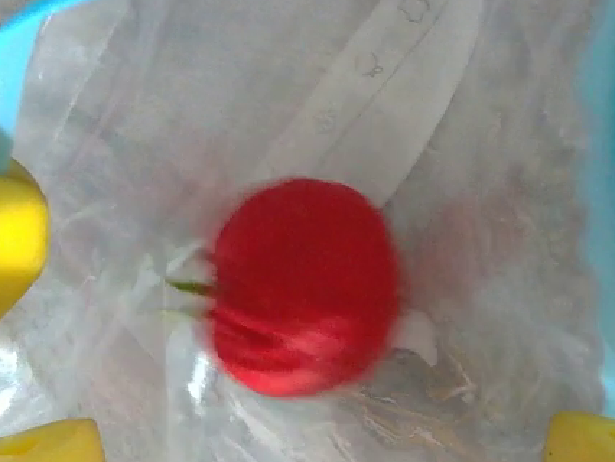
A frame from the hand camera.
Prompt: How far back from the surface at (438,301) is the surface at (19,342) along the optical axis in cm? Answer in JSON.
Response: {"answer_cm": 9.1}

Prompt: Can you tell how far the surface at (523,168) is from the camera in cm? Answer in JSON.
Response: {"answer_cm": 19.3}

Prompt: For the surface at (241,57) and the surface at (540,201), how much farther from the camera is the first in cm? Answer in JSON.
Response: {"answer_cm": 4.9}

Prompt: depth from camera for the surface at (400,234)
Give it in cm. Answer in JSON.
Response: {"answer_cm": 21.1}

Prompt: Could you tell me how far apart the surface at (19,342) and the surface at (438,301) really are in cm? Answer in JSON.
Response: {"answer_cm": 22.1}

Prompt: Say whether the surface at (236,319) is located less than 9.1 cm from the camera that shot this. Answer in JSON.
Response: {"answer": false}

